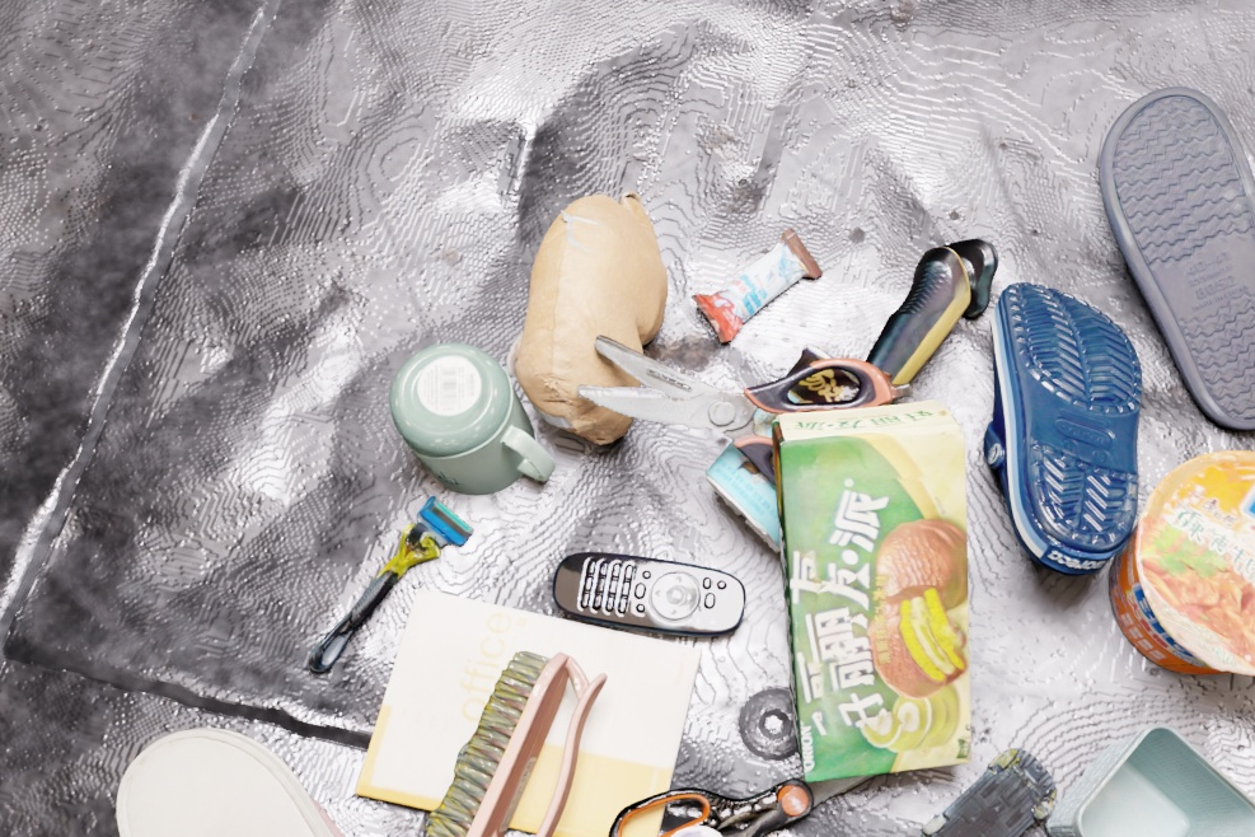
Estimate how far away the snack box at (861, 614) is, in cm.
75.5
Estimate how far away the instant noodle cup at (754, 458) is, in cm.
82.7
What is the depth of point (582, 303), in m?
0.80
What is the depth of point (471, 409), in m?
0.78
